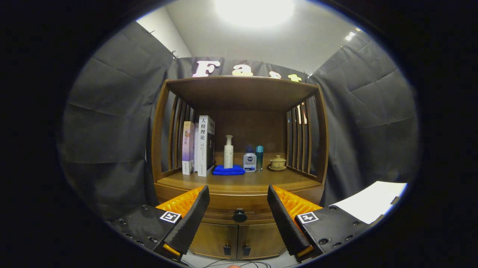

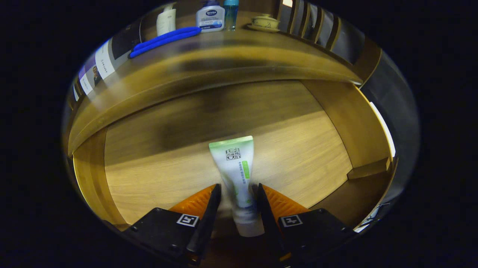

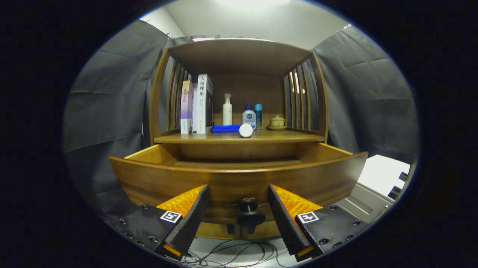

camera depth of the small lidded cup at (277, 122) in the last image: 55.1 cm.
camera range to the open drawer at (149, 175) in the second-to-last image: 13.5 cm.
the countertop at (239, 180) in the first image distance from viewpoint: 40.9 cm.
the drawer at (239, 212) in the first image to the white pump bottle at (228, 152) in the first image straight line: 33.0 cm.
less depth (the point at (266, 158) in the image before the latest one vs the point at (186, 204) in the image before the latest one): The point at (186, 204) in the image before the latest one.
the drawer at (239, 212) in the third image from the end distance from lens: 25.4 cm.
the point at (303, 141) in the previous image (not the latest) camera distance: 17.6 cm.
